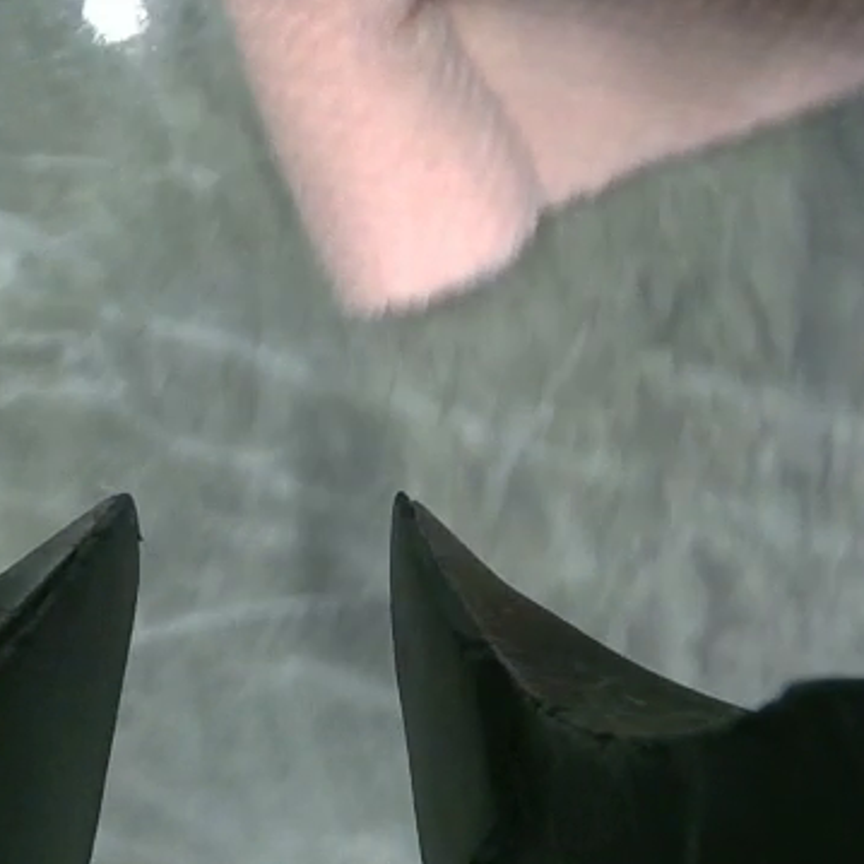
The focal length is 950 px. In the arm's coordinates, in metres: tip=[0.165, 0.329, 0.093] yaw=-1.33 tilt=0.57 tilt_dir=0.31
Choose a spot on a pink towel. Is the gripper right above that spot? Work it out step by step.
Pink towel: pixel (453, 90)
Spot straight below the gripper: (291, 376)
Offset right in the picture ≈ 0.034 m
Offset up in the picture ≈ 0.066 m
Picture right, in the arm's axes = (cos(yaw), sin(yaw)) = (cos(-1.33), sin(-1.33)) = (0.238, -0.971)
Picture up, in the arm's axes = (-sin(yaw), cos(yaw)) = (0.971, 0.238)
Move = offset right * picture right + offset up * picture up = 0.034 * (0.238, -0.971) + 0.066 * (0.971, 0.238) = (0.072, -0.017) m
Target = tip + move = (0.165, 0.329) + (0.072, -0.017) = (0.237, 0.312) m
Length of the move = sqrt(0.072^2 + (-0.017)^2) = 0.074 m
Lined up (within 0.02 m)? 0.074 >= 0.02, so no
